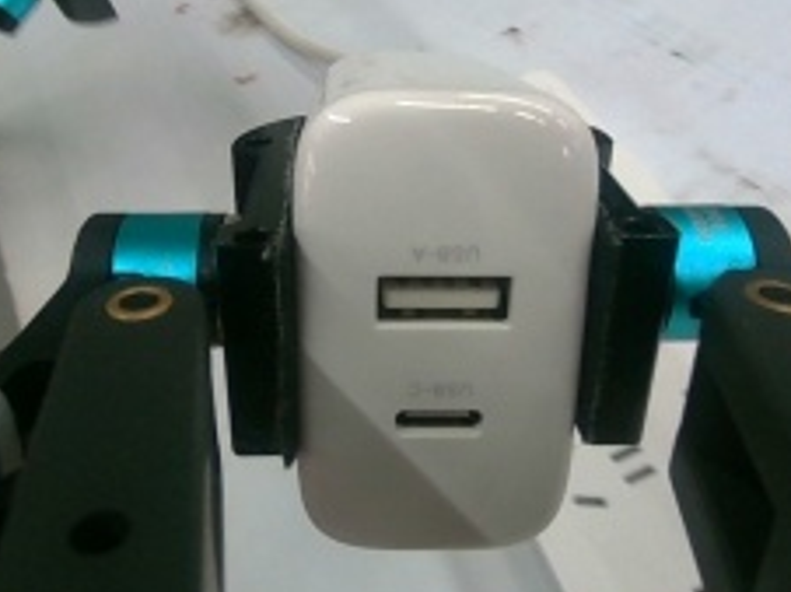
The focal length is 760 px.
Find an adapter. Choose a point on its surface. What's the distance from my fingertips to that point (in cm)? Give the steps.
Where the fingertips would meet: pixel (411, 278), depth: about 11.2 cm
Adapter: pixel (449, 166), depth: about 8.6 cm
Ahead = object depth - fingertip depth = 8.6 - 11.2 = -2.6 cm
Right of the fingertips: about 0.2 cm
Down from the fingertips: about -1.5 cm
Total distance = sqrt(ahead^2 + right^2 + down^2) = sqrt((-2.6)^2 + 0.2^2 + (-1.5)^2) = 3.0 cm
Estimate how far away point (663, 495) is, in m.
0.180
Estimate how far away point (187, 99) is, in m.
0.389
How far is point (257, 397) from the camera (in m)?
0.091
